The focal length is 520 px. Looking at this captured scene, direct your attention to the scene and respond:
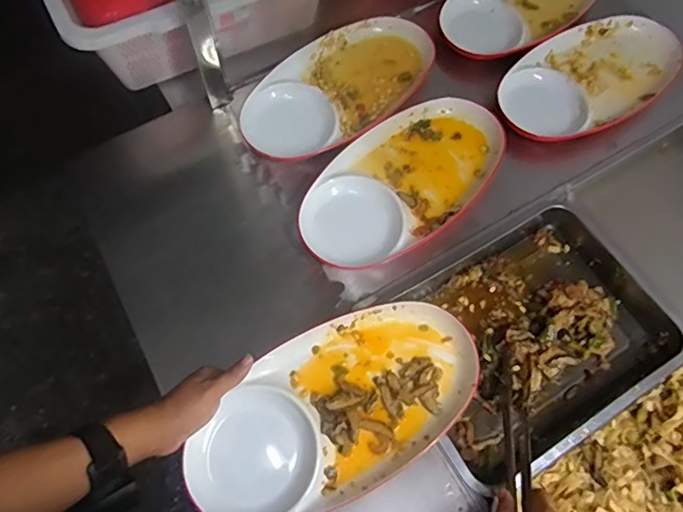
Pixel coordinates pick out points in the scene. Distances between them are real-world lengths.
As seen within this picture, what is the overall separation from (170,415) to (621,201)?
77.2 centimetres

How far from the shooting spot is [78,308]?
4.636ft

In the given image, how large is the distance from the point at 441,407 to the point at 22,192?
145.2cm

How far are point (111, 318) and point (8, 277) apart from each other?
0.323 meters

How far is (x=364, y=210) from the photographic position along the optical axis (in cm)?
70.6

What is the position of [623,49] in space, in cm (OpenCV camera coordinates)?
(48.3, -35.3, 87.6)

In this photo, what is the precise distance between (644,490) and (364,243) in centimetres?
43.0

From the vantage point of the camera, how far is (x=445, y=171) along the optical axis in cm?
75.5

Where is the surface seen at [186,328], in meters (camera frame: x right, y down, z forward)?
(-0.196, 0.092, 0.655)

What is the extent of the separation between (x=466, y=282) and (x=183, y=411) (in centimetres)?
40.7

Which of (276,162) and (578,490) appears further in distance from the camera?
(276,162)

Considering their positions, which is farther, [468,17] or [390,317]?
[468,17]

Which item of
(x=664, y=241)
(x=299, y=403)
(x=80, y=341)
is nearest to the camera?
(x=299, y=403)

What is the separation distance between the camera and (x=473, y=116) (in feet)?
2.616

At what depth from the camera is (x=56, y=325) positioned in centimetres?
139.8

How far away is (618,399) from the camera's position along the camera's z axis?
0.634 meters

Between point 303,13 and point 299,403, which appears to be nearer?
point 299,403

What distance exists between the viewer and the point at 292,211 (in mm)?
711

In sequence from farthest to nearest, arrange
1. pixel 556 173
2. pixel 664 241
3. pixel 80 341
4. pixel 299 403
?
pixel 80 341
pixel 664 241
pixel 556 173
pixel 299 403

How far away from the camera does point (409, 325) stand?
638 millimetres

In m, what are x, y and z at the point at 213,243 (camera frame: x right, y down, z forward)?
(-0.175, -0.017, 0.702)

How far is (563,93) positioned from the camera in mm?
805

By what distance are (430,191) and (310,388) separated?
12.65 inches
